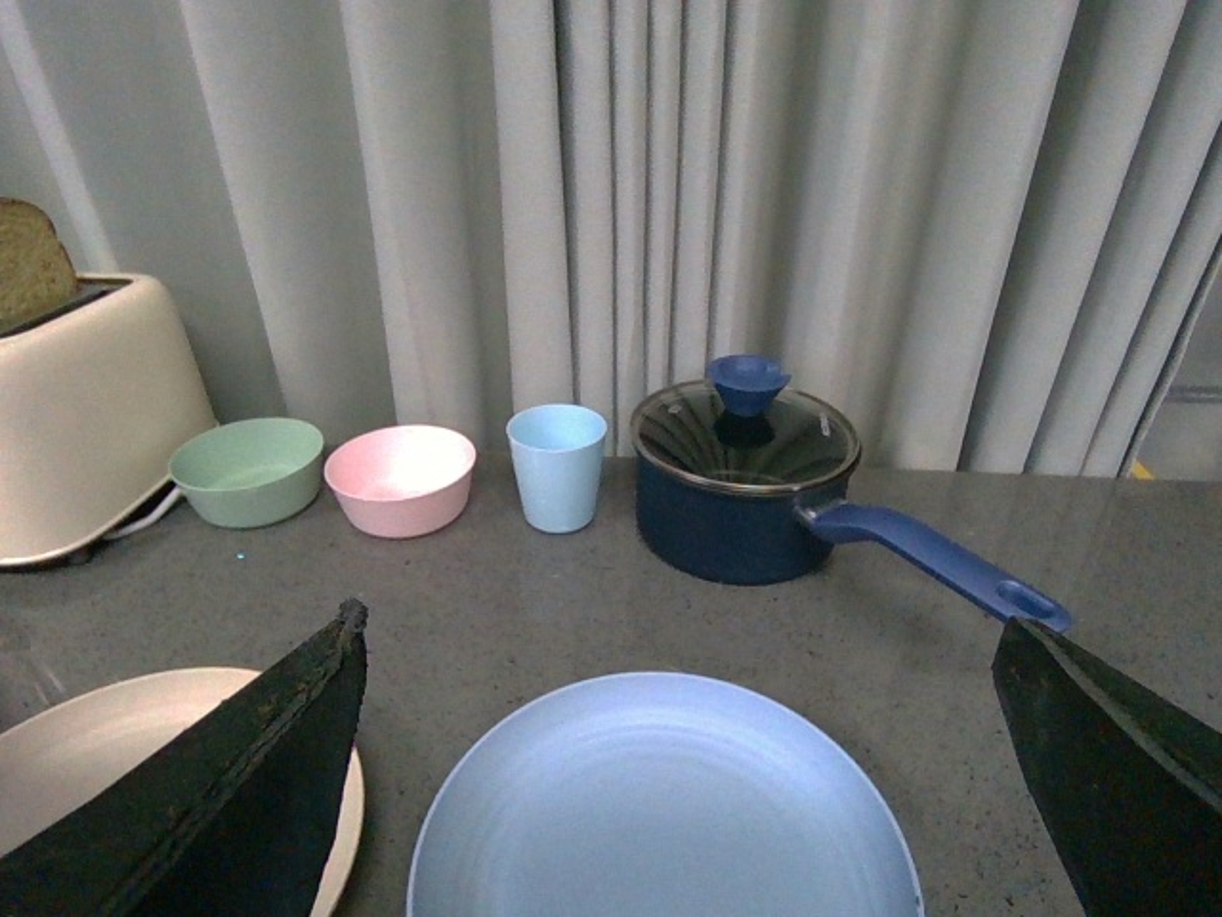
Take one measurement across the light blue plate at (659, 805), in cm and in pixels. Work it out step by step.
Physical span: about 21.0 cm
Edges: (436, 794), (881, 794)
Span in the image = 881 - 436 = 445 px
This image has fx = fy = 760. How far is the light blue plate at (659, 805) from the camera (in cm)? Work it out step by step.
Depth = focal length * physical span / span in the image = 760 * 21.0 / 445 = 35.9 cm
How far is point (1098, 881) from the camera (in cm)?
8.2
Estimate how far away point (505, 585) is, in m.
0.542
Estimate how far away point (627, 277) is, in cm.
60.4
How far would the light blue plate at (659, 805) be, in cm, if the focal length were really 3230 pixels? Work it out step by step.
Depth = focal length * physical span / span in the image = 3230 * 21.0 / 445 = 152.4 cm
